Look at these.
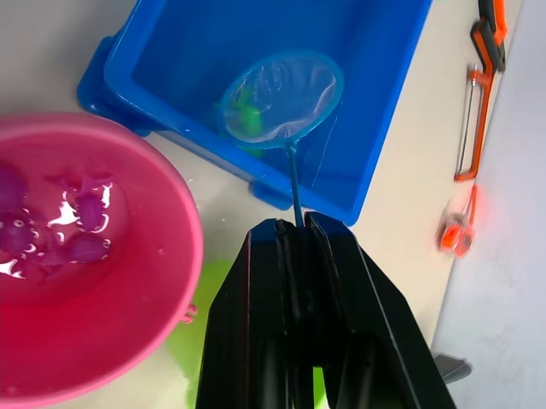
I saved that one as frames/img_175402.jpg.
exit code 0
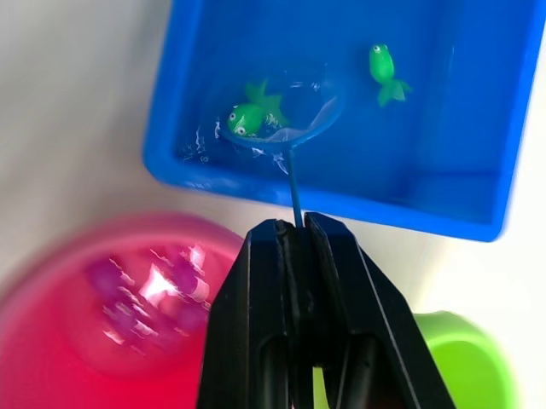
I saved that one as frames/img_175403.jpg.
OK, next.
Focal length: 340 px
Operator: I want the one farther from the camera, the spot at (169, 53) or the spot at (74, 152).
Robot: Farther: the spot at (74, 152)
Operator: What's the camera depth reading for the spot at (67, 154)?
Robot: It's 172mm away.
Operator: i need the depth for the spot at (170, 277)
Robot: The camera is 184mm from the spot at (170, 277).
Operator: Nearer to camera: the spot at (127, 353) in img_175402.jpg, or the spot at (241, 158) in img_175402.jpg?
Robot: That's the spot at (127, 353) in img_175402.jpg.
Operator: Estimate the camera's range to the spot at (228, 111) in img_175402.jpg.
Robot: Looks like 185mm.
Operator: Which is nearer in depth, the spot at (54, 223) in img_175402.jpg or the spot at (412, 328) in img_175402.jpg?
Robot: I'd say the spot at (412, 328) in img_175402.jpg.
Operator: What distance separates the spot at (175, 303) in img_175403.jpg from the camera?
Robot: Maybe 187mm.
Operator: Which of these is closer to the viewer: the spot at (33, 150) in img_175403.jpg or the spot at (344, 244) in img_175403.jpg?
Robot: Looks like the spot at (344, 244) in img_175403.jpg.
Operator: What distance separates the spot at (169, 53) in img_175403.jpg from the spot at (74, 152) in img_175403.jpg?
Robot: Approximately 84mm.
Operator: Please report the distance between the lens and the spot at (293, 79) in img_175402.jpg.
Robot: 198mm.
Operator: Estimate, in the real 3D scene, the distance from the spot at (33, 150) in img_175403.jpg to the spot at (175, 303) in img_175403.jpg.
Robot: It's about 108mm.
